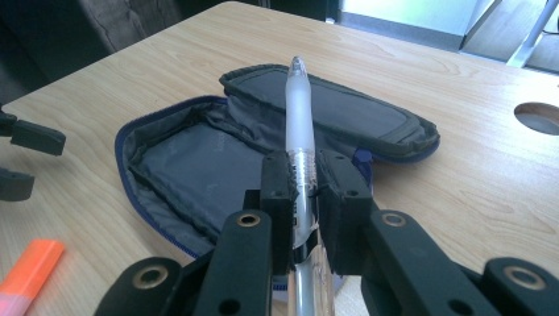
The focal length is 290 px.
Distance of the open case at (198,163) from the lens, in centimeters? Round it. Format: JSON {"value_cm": 27}
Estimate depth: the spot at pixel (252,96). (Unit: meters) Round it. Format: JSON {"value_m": 0.28}
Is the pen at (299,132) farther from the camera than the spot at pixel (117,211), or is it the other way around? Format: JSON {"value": "spot at pixel (117,211)"}
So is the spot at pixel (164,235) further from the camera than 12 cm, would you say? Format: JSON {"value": true}
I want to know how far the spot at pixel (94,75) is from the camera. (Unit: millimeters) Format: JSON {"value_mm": 421}
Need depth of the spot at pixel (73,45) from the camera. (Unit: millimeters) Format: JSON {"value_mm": 990}
